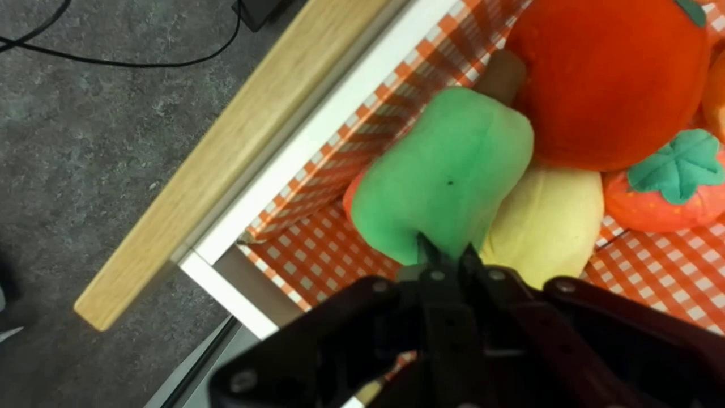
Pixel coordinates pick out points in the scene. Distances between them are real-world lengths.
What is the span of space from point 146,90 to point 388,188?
1152mm

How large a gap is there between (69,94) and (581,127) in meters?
1.368

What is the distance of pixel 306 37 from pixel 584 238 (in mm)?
165

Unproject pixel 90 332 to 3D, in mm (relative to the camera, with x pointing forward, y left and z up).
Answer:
(1462, 961, -451)

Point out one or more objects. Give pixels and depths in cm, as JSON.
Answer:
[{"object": "pulled-out drawer", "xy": [226, 152], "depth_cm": 14.5}]

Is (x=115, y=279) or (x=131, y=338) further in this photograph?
(x=131, y=338)

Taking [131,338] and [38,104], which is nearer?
[38,104]

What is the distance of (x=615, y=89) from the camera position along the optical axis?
156 millimetres

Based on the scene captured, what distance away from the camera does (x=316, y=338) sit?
98 millimetres

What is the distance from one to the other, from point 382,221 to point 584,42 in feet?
0.331

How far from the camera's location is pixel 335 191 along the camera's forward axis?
22.3cm

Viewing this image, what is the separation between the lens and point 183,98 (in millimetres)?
1088

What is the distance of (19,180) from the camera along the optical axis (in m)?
1.285

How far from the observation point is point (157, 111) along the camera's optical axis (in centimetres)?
111.9

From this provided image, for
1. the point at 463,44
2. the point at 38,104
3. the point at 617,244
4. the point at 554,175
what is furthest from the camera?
the point at 38,104

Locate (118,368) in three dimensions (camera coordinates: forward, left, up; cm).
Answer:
(150.4, 88.9, -59.3)

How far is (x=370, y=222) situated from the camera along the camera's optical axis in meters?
0.163

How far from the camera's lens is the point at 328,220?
236 mm
